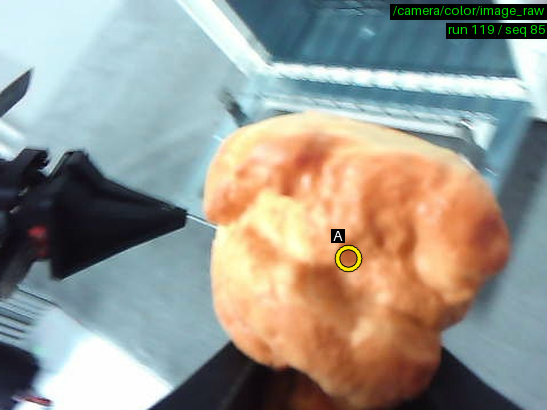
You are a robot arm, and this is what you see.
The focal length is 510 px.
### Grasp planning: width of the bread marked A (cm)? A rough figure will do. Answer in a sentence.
Side to side, the width of the bread marked A is about 5 cm.

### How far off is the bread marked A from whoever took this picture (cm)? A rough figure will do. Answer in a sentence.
From the look of it, the bread marked A is 8 cm from the camera.

